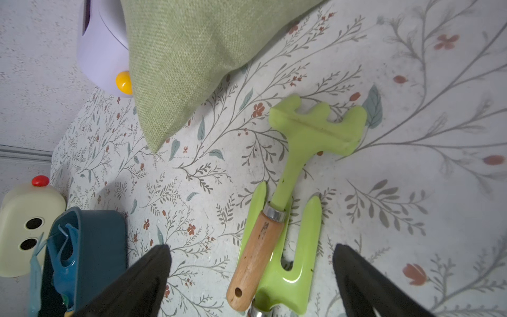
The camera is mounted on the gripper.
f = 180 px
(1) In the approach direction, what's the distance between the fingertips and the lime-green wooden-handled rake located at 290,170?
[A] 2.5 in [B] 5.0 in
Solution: A
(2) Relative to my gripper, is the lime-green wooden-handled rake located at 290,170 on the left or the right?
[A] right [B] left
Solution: A
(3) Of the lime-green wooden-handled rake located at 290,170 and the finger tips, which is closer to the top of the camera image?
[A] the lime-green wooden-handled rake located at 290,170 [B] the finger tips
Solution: A
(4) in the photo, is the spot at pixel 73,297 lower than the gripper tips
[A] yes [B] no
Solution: A
